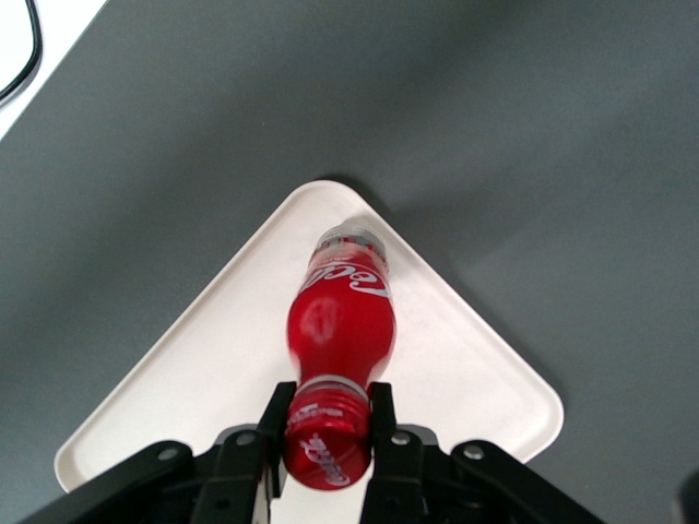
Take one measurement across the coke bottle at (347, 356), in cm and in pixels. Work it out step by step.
True span ≈ 3.9 cm
Edge pixels: (291, 355), (389, 357)
Span in the image = √((389 - 291)² + (357 - 355)²) = 98 px
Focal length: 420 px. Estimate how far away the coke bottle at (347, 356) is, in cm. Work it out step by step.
Distance from the camera = focal length × true span / span in the image = 420 × 3.9 / 98 = 16.7 cm
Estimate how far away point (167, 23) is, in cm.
28.4
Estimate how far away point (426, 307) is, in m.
0.308
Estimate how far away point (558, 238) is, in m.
0.289
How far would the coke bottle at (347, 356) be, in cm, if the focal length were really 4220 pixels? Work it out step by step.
Distance from the camera = focal length × true span / span in the image = 4220 × 3.9 / 98 = 167.9 cm
